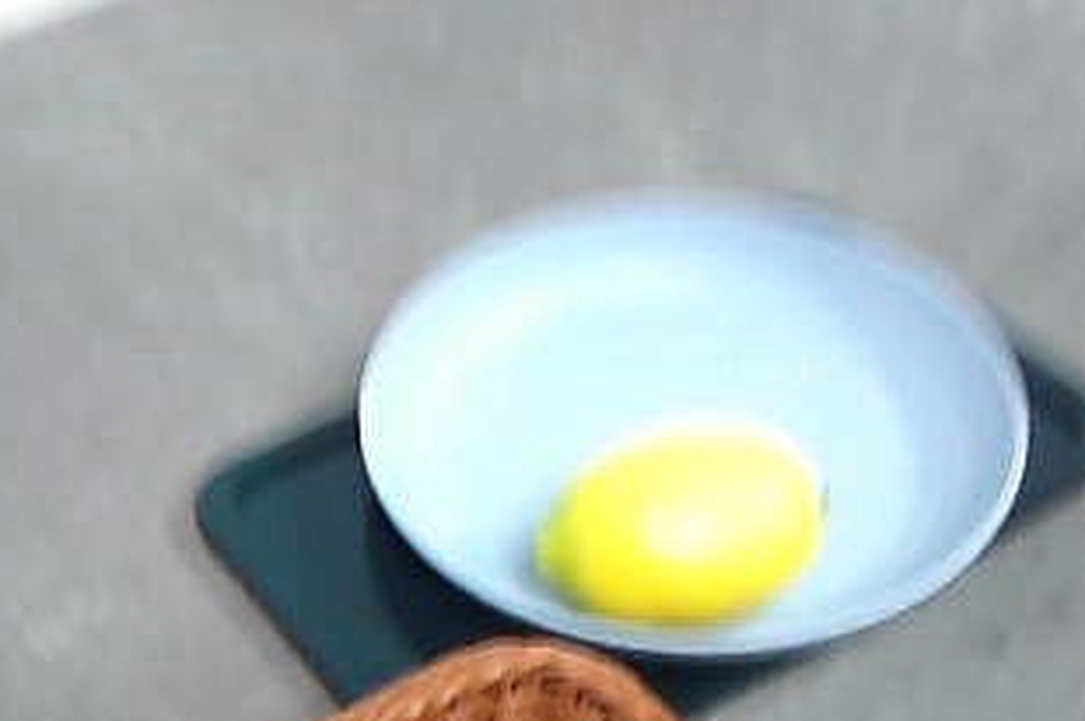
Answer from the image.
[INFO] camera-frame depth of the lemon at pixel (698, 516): 0.448 metres.
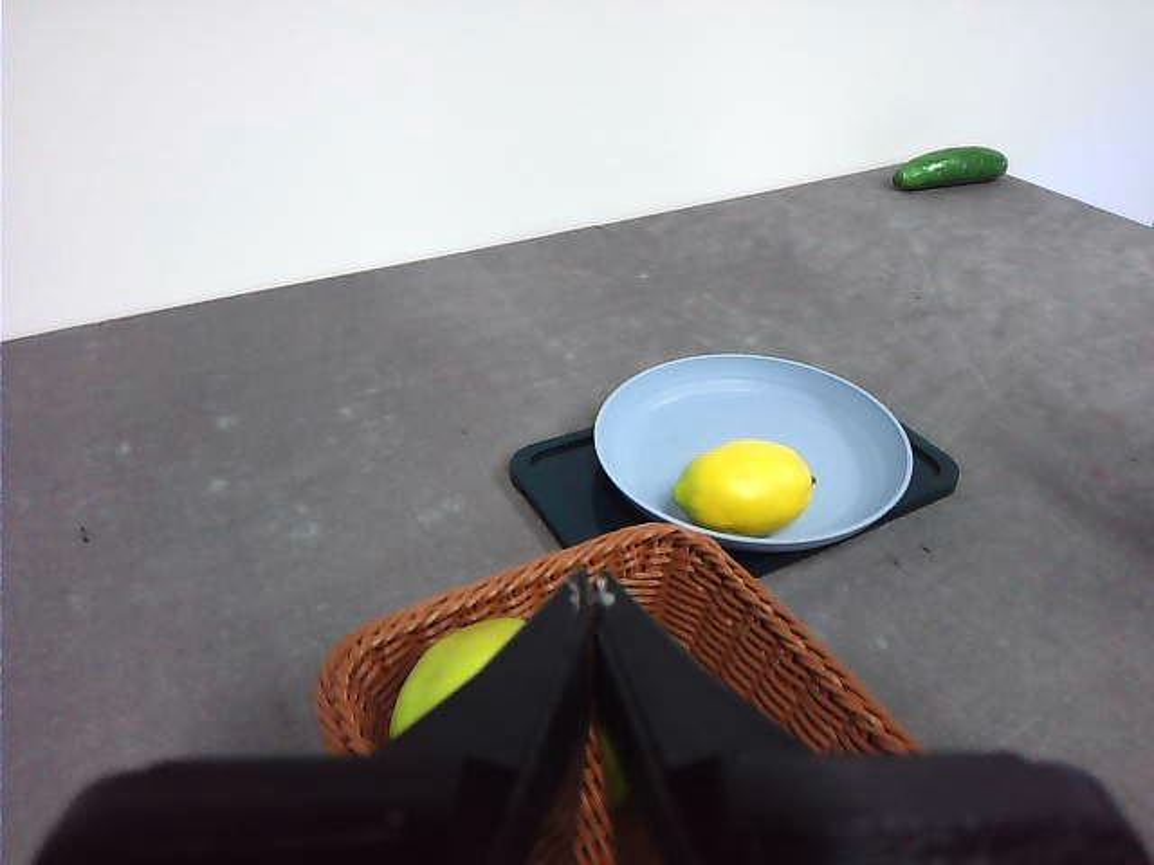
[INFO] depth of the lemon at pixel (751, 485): 0.474 metres.
